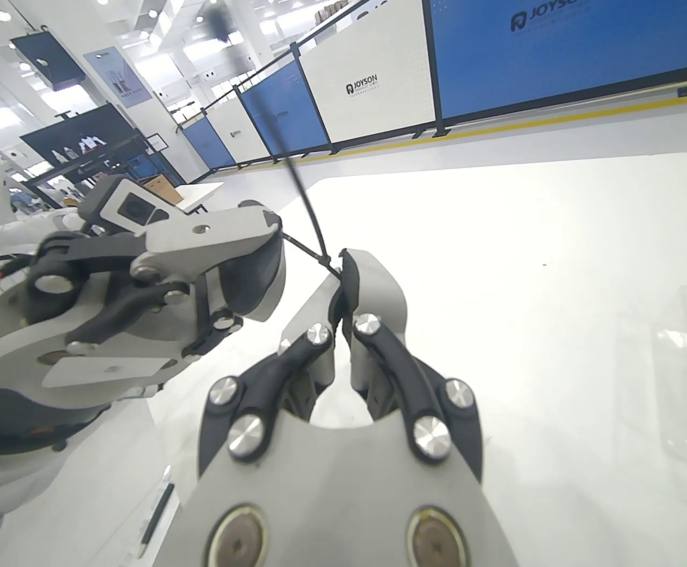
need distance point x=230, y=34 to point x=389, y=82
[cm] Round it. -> 378
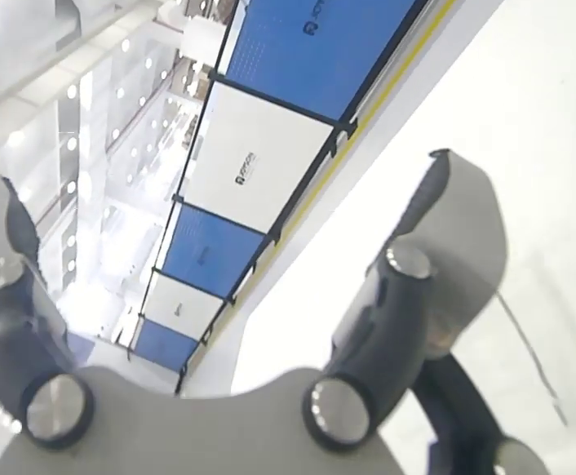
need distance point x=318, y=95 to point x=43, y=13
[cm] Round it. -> 330
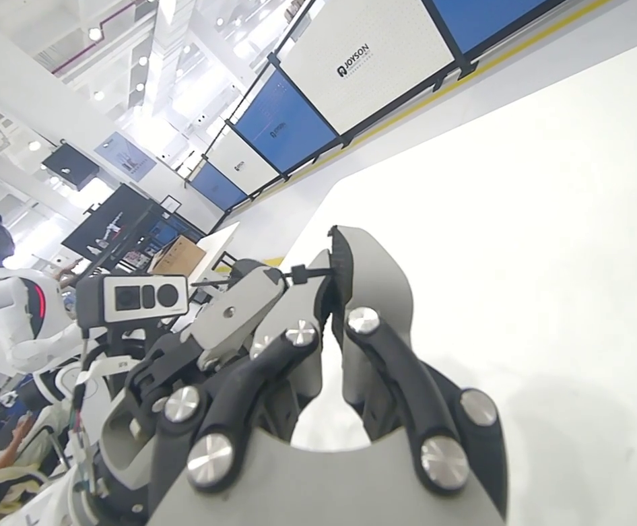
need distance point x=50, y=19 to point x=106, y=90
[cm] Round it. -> 109
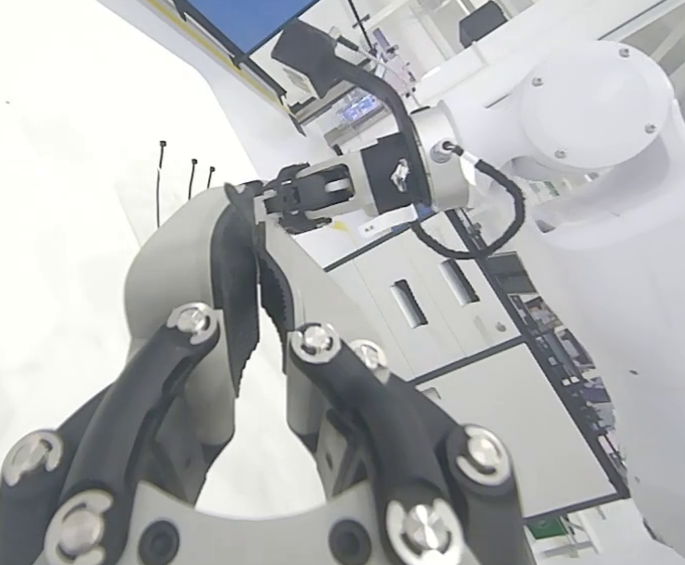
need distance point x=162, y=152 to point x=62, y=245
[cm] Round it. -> 19
